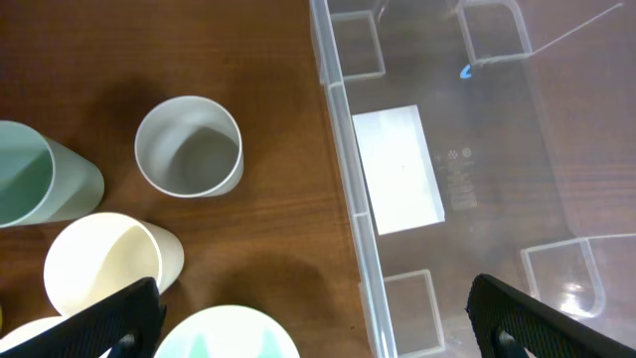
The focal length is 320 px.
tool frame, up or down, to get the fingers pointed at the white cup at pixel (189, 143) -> down
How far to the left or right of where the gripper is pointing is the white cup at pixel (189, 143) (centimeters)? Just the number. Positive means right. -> -12.3
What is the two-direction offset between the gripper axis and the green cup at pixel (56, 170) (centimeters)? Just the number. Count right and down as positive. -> [-18.7, 2.2]
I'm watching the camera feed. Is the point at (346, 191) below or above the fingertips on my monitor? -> above
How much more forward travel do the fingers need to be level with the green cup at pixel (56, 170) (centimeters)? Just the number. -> 13.6
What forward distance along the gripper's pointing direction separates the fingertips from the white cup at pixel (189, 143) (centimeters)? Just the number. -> 21.8
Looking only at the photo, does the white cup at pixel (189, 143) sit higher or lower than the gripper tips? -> higher
